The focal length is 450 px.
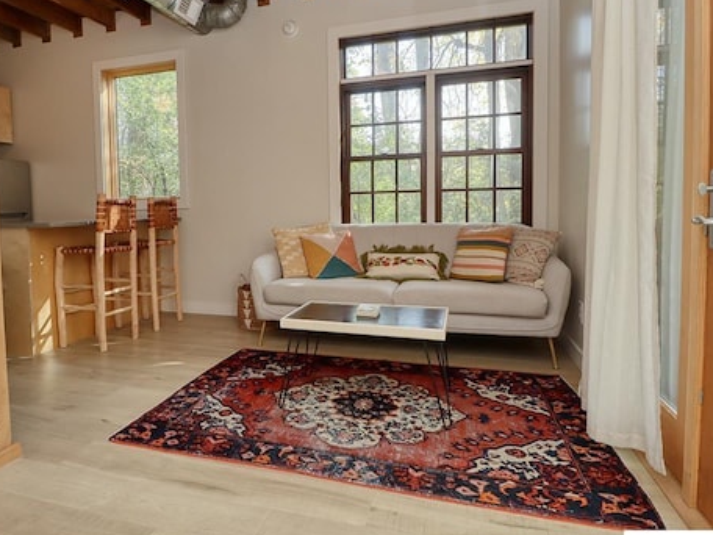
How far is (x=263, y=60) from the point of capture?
3.90 metres

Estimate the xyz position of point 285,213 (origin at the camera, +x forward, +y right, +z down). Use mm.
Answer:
(4007, -654, -490)

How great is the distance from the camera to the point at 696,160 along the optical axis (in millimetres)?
1534

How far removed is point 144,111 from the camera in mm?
4317

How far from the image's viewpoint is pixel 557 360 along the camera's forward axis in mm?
3088

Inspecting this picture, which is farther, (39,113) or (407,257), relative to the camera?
(39,113)

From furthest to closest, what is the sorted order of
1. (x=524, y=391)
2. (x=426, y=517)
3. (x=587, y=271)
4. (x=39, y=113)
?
(x=39, y=113) > (x=524, y=391) > (x=587, y=271) > (x=426, y=517)

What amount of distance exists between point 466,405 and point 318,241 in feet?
5.52

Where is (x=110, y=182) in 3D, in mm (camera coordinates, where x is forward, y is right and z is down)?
(4422, -2578, -890)

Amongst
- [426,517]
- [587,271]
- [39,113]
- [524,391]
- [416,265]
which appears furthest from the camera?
[39,113]

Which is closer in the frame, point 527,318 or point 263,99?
point 527,318

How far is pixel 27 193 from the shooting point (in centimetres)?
449

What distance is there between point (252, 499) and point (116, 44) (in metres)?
4.52

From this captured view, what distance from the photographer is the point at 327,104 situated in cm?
382

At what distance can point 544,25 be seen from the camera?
11.4ft

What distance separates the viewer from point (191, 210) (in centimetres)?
419

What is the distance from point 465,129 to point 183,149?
255cm

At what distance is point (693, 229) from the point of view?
157 centimetres

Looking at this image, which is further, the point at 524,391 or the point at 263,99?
the point at 263,99

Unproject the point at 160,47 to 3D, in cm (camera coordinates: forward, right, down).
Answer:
(408, -191, -213)

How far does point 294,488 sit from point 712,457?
128 cm

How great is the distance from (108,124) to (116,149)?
261mm

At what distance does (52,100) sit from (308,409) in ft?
14.5
